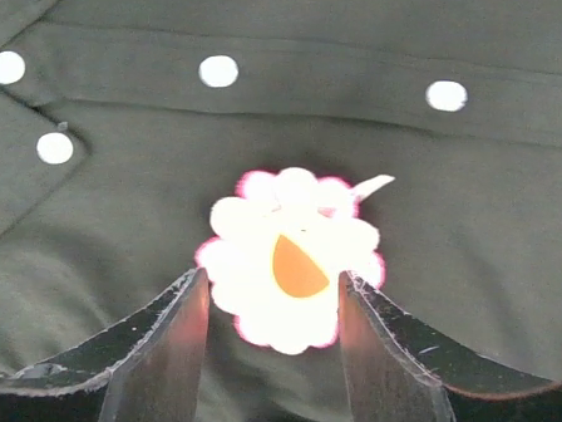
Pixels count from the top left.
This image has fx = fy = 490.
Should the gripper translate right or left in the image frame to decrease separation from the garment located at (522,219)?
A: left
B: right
B
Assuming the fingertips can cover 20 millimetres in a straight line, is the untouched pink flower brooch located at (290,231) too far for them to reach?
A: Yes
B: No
A
